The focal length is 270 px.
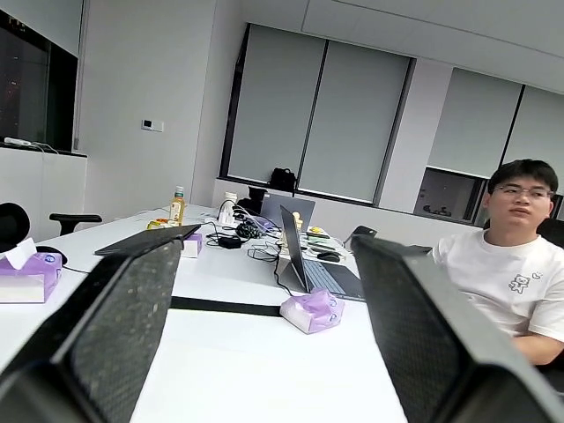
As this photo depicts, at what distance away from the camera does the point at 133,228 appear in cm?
109.0

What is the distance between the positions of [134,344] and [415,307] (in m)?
0.073

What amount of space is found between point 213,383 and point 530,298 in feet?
3.171

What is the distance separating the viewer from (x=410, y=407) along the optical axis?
2.72 inches

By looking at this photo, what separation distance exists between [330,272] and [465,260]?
1.610 feet

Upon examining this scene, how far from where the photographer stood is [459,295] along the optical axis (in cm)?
6.3

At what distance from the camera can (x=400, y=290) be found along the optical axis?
72 mm

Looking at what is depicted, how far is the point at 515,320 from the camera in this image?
83.1cm

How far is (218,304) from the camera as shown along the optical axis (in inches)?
24.29

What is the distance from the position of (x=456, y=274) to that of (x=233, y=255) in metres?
0.815

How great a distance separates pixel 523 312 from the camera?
817 mm

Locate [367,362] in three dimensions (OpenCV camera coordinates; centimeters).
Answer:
(17.9, 25.6, 50.6)

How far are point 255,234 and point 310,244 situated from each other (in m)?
0.294

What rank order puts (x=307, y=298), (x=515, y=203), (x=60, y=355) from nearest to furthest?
1. (x=60, y=355)
2. (x=307, y=298)
3. (x=515, y=203)

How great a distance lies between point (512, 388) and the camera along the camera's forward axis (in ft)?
0.148

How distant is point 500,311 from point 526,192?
381mm

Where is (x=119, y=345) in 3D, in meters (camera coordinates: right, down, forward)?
(-0.038, 0.029, 0.066)

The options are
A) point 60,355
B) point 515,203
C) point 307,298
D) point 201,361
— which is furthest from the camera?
point 515,203

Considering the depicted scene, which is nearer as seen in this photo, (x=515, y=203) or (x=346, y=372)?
(x=346, y=372)

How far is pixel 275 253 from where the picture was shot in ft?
3.651

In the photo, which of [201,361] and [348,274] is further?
[348,274]

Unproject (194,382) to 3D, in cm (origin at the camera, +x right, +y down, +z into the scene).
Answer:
(-11.3, 22.3, 38.4)

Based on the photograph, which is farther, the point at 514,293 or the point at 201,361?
the point at 514,293
